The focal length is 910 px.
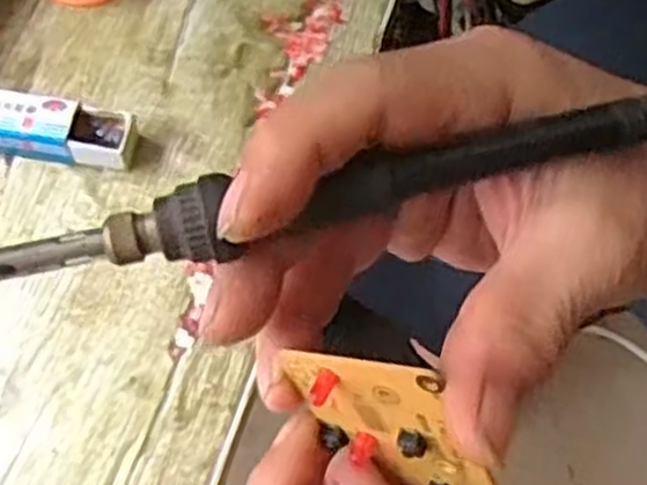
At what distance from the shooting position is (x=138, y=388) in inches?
13.90

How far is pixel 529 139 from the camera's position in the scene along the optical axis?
22.5 cm

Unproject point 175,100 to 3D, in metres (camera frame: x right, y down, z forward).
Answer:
(-0.065, -0.063, 0.400)

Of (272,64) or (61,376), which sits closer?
(61,376)

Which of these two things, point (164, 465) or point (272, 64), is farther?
point (272, 64)

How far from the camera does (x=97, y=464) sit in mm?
338

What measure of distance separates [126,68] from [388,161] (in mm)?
220

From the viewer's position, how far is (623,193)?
0.230 m

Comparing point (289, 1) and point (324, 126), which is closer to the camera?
point (324, 126)

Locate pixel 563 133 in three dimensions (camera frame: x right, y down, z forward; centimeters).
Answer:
(5.9, -2.7, 22.4)

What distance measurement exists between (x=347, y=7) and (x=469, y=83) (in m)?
0.219

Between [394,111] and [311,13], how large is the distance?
223mm

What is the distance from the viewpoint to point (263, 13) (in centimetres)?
41.9

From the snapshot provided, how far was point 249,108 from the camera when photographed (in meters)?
0.400

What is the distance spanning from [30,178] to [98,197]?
0.103 feet

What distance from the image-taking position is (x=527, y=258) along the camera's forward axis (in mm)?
225

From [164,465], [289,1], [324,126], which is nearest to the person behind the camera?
[324,126]

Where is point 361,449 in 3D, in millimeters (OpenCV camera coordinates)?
(10, 55, 246)

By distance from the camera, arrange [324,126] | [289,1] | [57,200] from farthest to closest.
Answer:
[289,1] → [57,200] → [324,126]

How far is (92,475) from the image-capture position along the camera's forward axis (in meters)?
0.337

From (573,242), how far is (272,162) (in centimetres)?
7.8

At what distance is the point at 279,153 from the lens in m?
0.201

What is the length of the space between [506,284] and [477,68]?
0.174 feet
